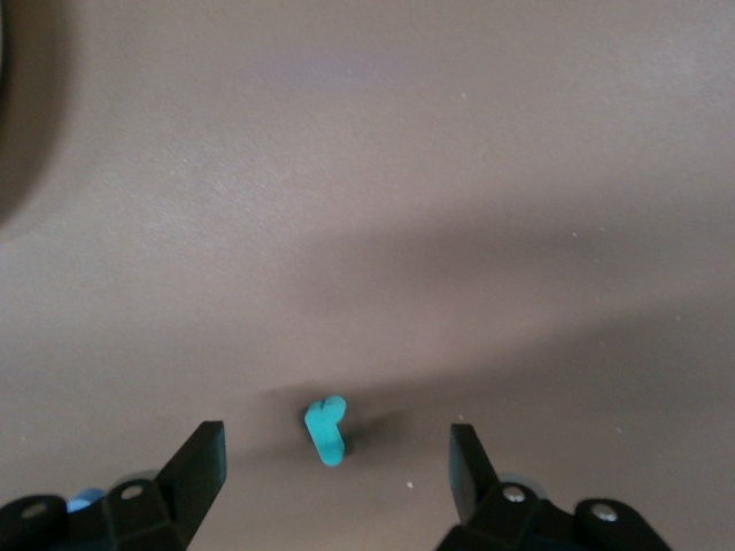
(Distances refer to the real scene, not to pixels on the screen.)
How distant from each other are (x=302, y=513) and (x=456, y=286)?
12.0cm

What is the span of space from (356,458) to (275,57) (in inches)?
6.49

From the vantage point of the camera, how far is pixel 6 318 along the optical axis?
0.19 metres

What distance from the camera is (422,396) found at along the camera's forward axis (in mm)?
183

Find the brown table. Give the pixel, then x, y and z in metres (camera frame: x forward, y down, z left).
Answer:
[368, 173], at (0.172, -0.040, 0.001)

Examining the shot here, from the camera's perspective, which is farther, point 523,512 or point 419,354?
point 419,354

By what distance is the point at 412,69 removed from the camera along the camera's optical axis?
0.17 meters

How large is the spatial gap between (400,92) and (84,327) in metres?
0.16

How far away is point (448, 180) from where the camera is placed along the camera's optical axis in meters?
0.17

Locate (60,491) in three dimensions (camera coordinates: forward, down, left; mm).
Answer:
(199, 97, 140)

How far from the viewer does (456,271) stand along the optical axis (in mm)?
175

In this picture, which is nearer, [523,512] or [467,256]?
[523,512]

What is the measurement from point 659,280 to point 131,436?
9.00 inches

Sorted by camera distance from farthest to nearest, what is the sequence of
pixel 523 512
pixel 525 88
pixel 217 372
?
pixel 217 372, pixel 525 88, pixel 523 512

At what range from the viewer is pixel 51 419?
0.20 meters

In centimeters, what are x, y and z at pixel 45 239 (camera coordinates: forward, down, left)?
(18.4, -1.6, 13.6)

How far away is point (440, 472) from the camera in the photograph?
18.7 cm

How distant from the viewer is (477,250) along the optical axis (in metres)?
0.17
